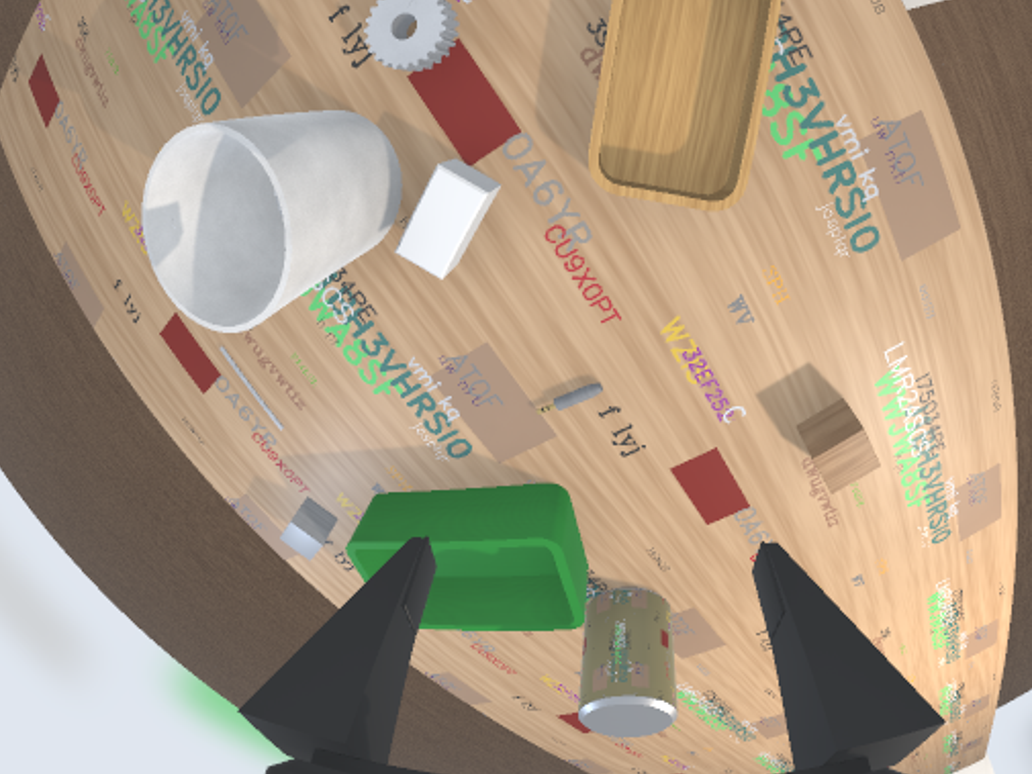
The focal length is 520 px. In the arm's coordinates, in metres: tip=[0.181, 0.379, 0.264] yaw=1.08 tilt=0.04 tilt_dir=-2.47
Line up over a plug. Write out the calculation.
Plug: at (573, 397)
Spot straight below the gripper: (607, 327)
Offset right in the image ≈ -0.020 m
Offset up in the image ≈ -0.043 m
Image right, in the arm's axes = (cos(yaw), sin(yaw)) = (cos(1.08), sin(1.08)) = (0.471, 0.882)
Image up, in the arm's axes = (-sin(yaw), cos(yaw)) = (-0.882, 0.471)
Move = offset right × image right + offset up × image up = -0.020 × (0.471, 0.882) + (-0.043) × (-0.882, 0.471) = (0.029, -0.038) m
Target = tip + move = (0.181, 0.379) + (0.029, -0.038) = (0.210, 0.341) m
Length of the move = √(0.029² + (-0.038)²) = 0.048 m
Lined up to begin with (within 0.02 m)? 0.048 ≥ 0.02, so no
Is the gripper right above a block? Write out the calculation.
Block: at (446, 217)
Spot straight below the gripper: (607, 327)
Offset right in the image ≈ -0.080 m
Offset up in the image ≈ 0.071 m
Image right, in the arm's axes = (cos(yaw), sin(yaw)) = (cos(1.08), sin(1.08)) = (0.471, 0.882)
Image up, in the arm's axes = (-sin(yaw), cos(yaw)) = (-0.882, 0.471)
Move = offset right × image right + offset up × image up = -0.080 × (0.471, 0.882) + 0.071 × (-0.882, 0.471) = (-0.100, -0.037) m
Target = tip + move = (0.181, 0.379) + (-0.100, -0.037) = (0.081, 0.342) m
Length of the move = √((-0.100)² + (-0.037)²) = 0.107 m
Lined up (within 0.02 m)? 0.107 ≥ 0.02, so no
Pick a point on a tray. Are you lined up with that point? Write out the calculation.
Tray: at (683, 74)
Spot straight below the gripper: (607, 327)
Offset right in the image ≈ 0.035 m
Offset up in the image ≈ 0.142 m
Image right, in the arm's axes = (cos(yaw), sin(yaw)) = (cos(1.08), sin(1.08)) = (0.471, 0.882)
Image up, in the arm's axes = (-sin(yaw), cos(yaw)) = (-0.882, 0.471)
Move = offset right × image right + offset up × image up = 0.035 × (0.471, 0.882) + 0.142 × (-0.882, 0.471) = (-0.109, 0.098) m
Target = tip + move = (0.181, 0.379) + (-0.109, 0.098) = (0.072, 0.477) m
Length of the move = √((-0.109)² + 0.098²) = 0.147 m
Lined up (within 0.02 m)? 0.147 ≥ 0.02, so no
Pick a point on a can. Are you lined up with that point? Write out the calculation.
Can: at (628, 664)
Spot straight below the gripper: (607, 327)
Offset right in the image ≈ 0.022 m
Offset up in the image ≈ -0.226 m
Image right, in the arm's axes = (cos(yaw), sin(yaw)) = (cos(1.08), sin(1.08)) = (0.471, 0.882)
Image up, in the arm's axes = (-sin(yaw), cos(yaw)) = (-0.882, 0.471)
Move = offset right × image right + offset up × image up = 0.022 × (0.471, 0.882) + (-0.226) × (-0.882, 0.471) = (0.210, -0.087) m
Target = tip + move = (0.181, 0.379) + (0.210, -0.087) = (0.391, 0.292) m
Length of the move = √(0.210² + (-0.087)²) = 0.227 m
Lined up (within 0.02 m)? 0.227 ≥ 0.02, so no
